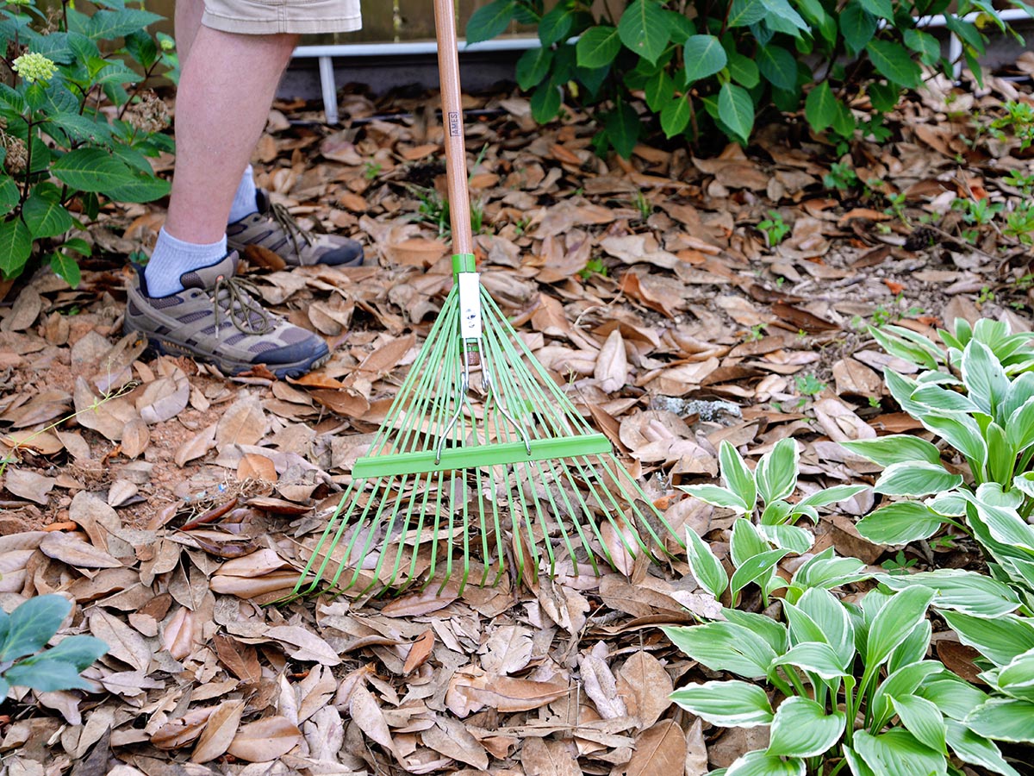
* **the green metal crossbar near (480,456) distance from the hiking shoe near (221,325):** 0.5 metres
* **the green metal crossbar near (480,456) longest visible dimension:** 0.3 metres
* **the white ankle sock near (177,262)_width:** 0.1 metres
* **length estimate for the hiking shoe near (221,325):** 0.3 metres
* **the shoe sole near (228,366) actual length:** 0.3 metres
